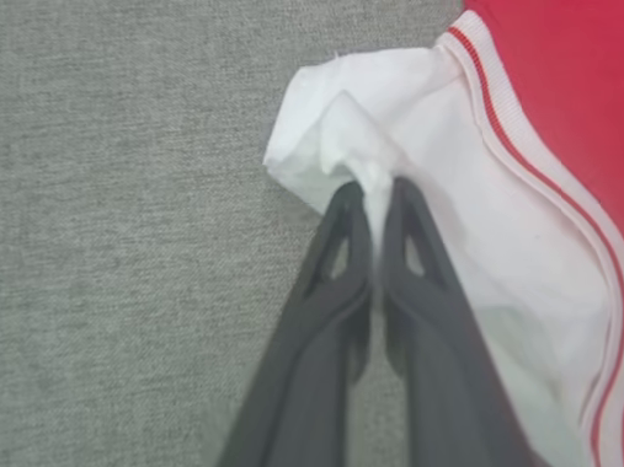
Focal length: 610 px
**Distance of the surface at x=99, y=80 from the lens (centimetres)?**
18.6 centimeters

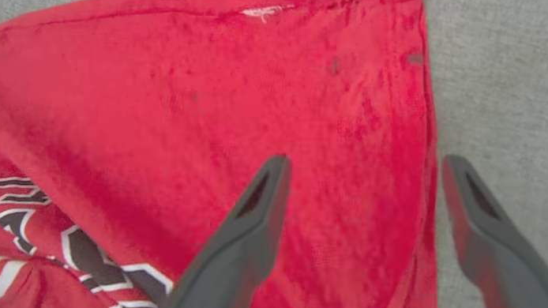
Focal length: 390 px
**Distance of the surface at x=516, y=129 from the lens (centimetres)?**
16.4 centimeters

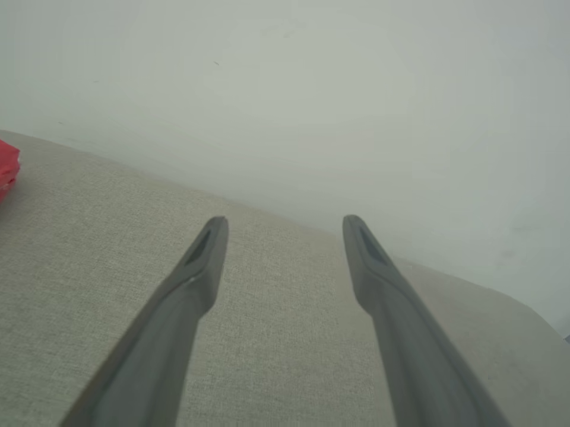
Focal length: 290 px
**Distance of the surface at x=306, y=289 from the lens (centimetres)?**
35.2 centimeters

